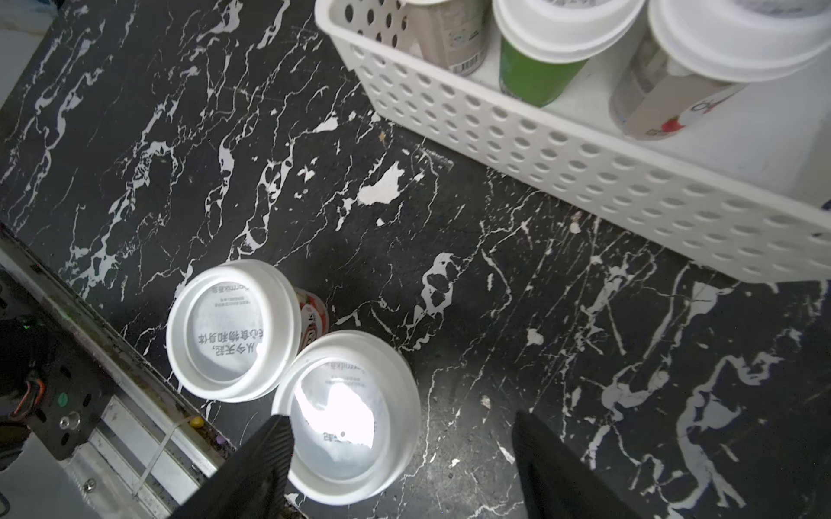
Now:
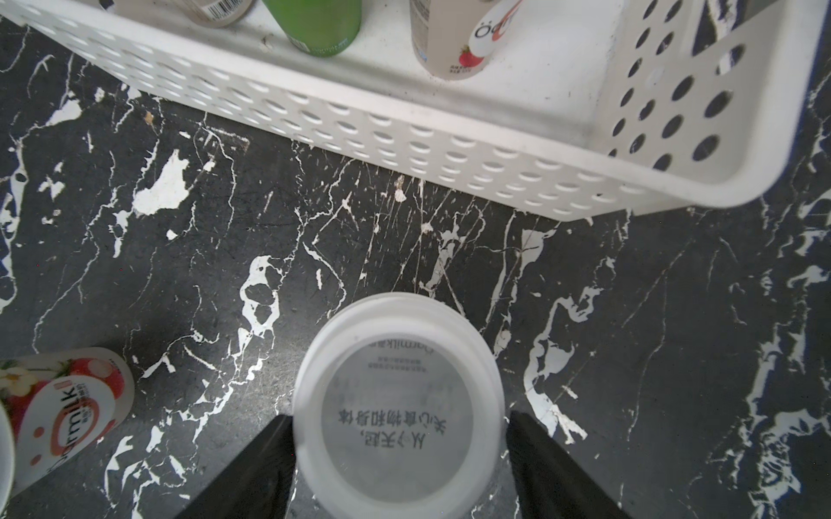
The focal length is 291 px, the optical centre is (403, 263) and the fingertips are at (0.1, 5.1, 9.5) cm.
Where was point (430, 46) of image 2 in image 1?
[637, 112]
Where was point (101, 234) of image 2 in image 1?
[331, 212]
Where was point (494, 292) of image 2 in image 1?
[656, 332]
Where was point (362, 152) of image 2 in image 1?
[550, 181]
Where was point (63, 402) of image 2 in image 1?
[308, 321]
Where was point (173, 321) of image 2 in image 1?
[367, 287]
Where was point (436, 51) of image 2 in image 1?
[640, 116]
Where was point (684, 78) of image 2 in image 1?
out of view
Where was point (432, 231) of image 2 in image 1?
[601, 264]
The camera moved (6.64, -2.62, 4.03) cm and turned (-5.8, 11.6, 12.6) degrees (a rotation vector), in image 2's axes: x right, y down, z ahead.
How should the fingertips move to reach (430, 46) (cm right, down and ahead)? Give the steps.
Same point in image 1: (637, 112)
Lens distortion: small
Without the rotation = (637, 112) rotated by (5.8, -11.6, -12.6) degrees = (527, 54)
Disparity in x = 527 − 430 = 97 px
Pixels from centre = 527 − 403 = 124 px
Depth = (focal length × move right − pixels from centre × move ahead) / disparity = (291 × 6.64 − 124 × 4.03) / 97 = (1932.24 − 499.72) / 97 = 1432.52 / 97 = 14.8 cm
Right of the camera ≈ 1.4 cm
Down from the camera ≈ -10.3 cm
From the fingertips = (right, down, depth) − fingertips = (1.4, -10.3, 14.8) − (0.1, 5.1, 9.5) = (1.3, -15.4, 5.3) cm
Between the fingers? no
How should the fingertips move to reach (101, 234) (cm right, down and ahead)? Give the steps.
Same point in image 1: (331, 212)
Lens distortion: small
Without the rotation = (331, 212) rotated by (5.8, -11.6, -12.6) degrees = (248, 202)
Disparity in x = 248 − 101 = 147 px
Pixels from centre = 248 − 403 = -155 px
Depth = (focal length × move right − pixels from centre × move ahead) / disparity = (291 × 6.64 − (-155) × 4.03) / 147 = (1932.24 − (-624.65)) / 147 = 2556.89 / 147 = 17.4 cm
Right of the camera = (x − centre x) × depth / focal length = (101 − 403) × 17.4 / 291 = -18.1 cm
Down from the camera = (y − centre y) × depth / focal length = (234 − 263) × 17.4 / 291 = -1.7 cm
From the fingertips = (right, down, depth) − fingertips = (-18.1, -1.7, 17.4) − (0.1, 5.1, 9.5) = (-18.2, -6.8, 7.9) cm
Between the fingers? no
